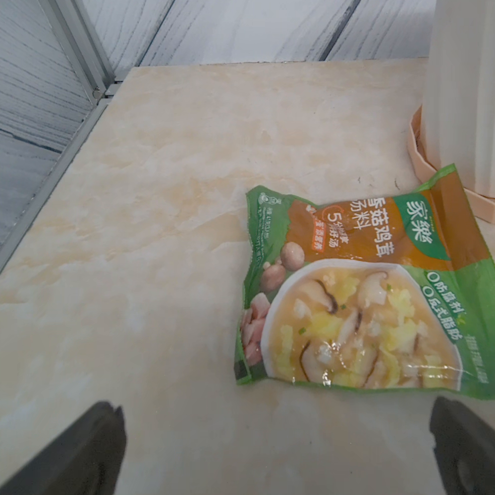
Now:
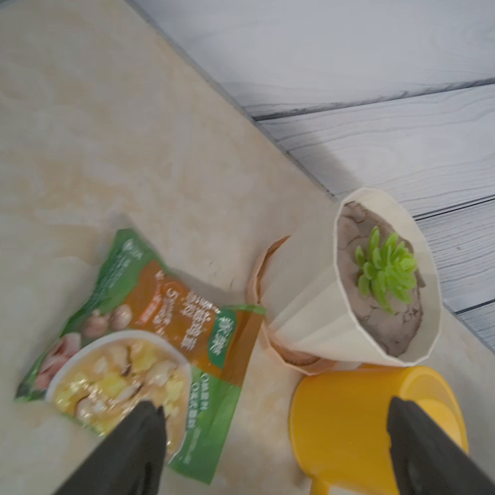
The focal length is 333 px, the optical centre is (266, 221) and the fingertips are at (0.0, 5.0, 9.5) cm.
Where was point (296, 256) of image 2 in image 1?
[445, 67]
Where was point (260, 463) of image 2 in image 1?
out of view
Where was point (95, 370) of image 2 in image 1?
[297, 316]
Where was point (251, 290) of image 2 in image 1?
[422, 168]
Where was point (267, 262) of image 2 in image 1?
[420, 134]
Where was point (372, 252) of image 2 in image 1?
out of view
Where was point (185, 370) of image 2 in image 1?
[401, 275]
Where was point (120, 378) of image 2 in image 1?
[330, 316]
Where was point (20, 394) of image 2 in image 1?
[239, 376]
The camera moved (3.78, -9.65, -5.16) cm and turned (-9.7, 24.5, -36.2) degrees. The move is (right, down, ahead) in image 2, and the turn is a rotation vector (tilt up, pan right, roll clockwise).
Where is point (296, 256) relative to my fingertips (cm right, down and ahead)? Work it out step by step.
In image 1: (445, 67)
Lens distortion: small
Corrected for the turn = (445, 67) rotated by (9.7, -24.5, 36.2) degrees = (365, 114)
Parallax in y = 114 - 256 = -142 px
Pixels from centre = 114 - 221 = -107 px
Depth = (focal length · move down - pixels from centre · move ahead) / parallax = (333 · (-9.65) - (-107) · (-5.16)) / (-142) = (-3213.45 - 552.12) / (-142) = -3765.57 / (-142) = 26.5 cm
Right of the camera ≈ 2.4 cm
Down from the camera ≈ 2.6 cm
From the fingertips = (right, down, depth) - fingertips = (2.4, 2.6, 26.5) - (0.0, 5.0, 9.5) = (2.4, -2.4, 17.0) cm
Between the fingers? no
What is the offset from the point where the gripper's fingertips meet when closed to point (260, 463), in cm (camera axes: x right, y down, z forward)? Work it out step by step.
In image 1: out of view, so can't triangulate
Estimated depth ≈ 28.7 cm
Right of the camera ≈ -0.5 cm
Down from the camera ≈ 19.5 cm
From the fingertips = (right, down, depth) - fingertips = (-0.5, 19.5, 28.7) - (0.0, 5.0, 9.5) = (-0.5, 14.5, 19.2) cm
Between the fingers? no
